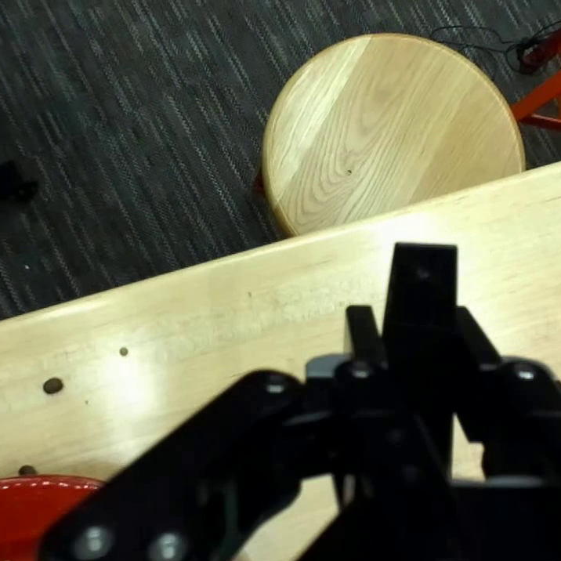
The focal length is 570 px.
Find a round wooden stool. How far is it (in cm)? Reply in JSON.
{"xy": [393, 142], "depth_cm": 72.5}
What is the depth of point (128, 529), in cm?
8.1
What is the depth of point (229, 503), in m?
0.10
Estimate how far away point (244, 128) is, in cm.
143.3
